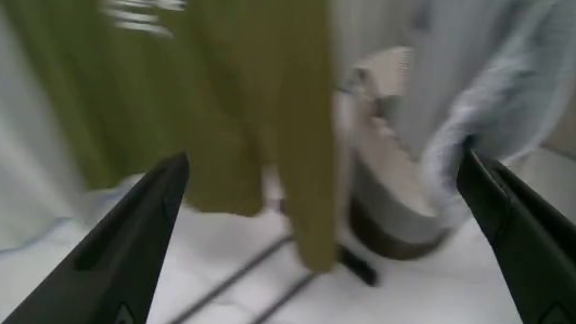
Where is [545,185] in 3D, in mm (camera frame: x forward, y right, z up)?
(1173, 878, -81)

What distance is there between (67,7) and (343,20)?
115.2 centimetres

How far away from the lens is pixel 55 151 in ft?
3.406

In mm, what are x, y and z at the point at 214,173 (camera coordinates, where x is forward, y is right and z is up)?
(552, -114, -19)

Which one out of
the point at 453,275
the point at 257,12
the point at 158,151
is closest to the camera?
the point at 257,12

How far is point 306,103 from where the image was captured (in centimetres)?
41.0

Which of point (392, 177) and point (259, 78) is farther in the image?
point (392, 177)

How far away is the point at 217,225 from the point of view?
3.656ft

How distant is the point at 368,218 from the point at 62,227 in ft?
3.226

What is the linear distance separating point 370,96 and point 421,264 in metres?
0.538

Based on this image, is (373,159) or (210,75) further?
(373,159)

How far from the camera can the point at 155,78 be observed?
466mm

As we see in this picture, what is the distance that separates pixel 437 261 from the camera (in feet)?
3.221

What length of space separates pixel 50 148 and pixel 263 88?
898mm

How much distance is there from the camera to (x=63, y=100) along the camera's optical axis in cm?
48.7

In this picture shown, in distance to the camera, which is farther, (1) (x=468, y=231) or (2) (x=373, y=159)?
(1) (x=468, y=231)

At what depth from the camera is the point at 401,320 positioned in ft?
2.850

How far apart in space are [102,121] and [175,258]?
0.616m

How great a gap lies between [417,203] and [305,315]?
0.422m

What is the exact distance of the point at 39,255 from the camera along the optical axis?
3.564ft

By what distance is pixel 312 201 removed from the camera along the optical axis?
20.37 inches

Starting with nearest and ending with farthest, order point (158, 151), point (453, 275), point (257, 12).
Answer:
point (257, 12) < point (158, 151) < point (453, 275)

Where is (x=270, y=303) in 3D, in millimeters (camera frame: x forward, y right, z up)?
(913, -44, -372)
